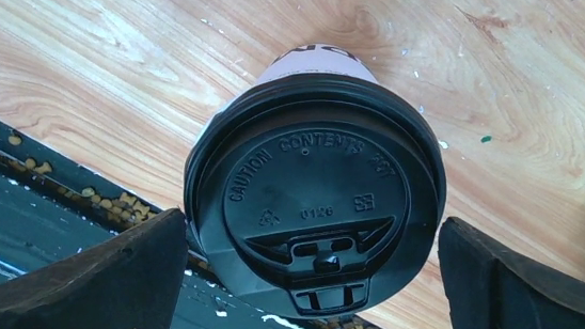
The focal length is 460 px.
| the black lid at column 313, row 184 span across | 8.4 cm |
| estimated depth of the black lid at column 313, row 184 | 14.2 cm |
